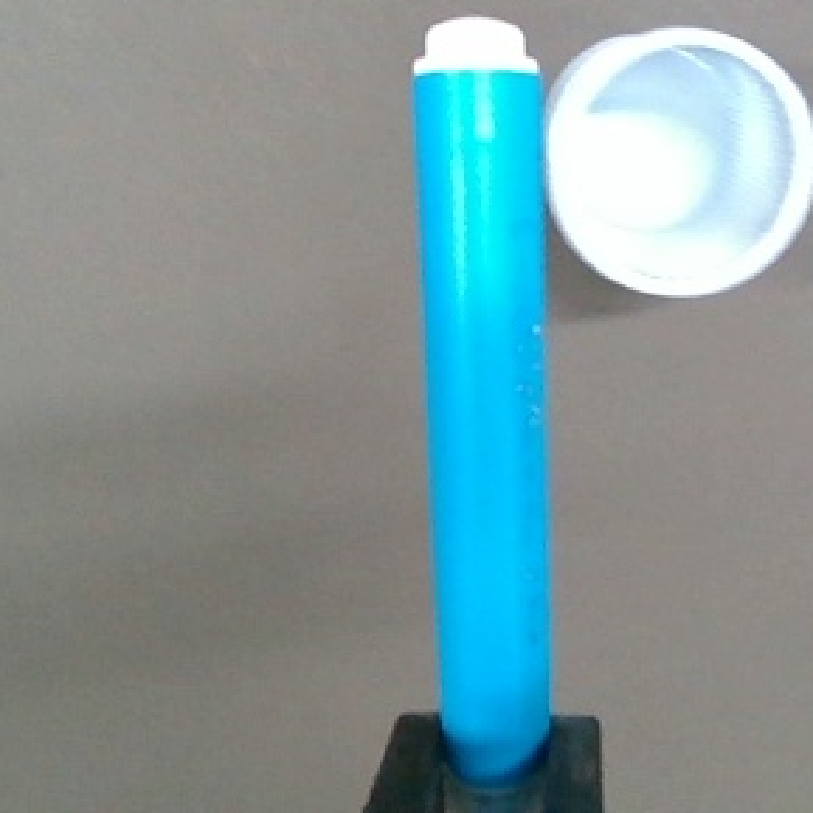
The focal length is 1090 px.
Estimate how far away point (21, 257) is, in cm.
47.2
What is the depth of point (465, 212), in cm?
12.7
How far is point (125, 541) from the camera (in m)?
0.515
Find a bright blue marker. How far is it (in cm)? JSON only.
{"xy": [476, 91], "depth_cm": 12.4}
